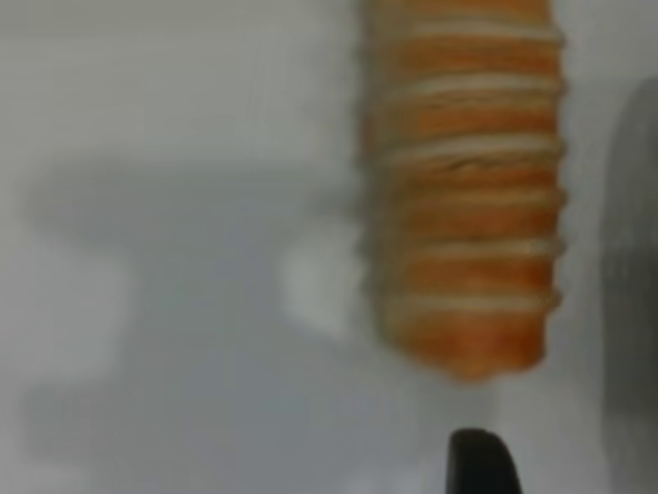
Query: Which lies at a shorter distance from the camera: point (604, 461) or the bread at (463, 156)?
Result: the bread at (463, 156)
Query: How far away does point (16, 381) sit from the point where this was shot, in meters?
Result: approximately 0.282 m
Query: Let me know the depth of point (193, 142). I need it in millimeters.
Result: approximately 295 mm
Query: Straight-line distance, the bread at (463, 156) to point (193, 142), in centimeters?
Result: approximately 9.1 cm
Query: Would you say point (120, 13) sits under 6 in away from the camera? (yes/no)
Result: no
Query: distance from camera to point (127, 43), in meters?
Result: approximately 0.294 m
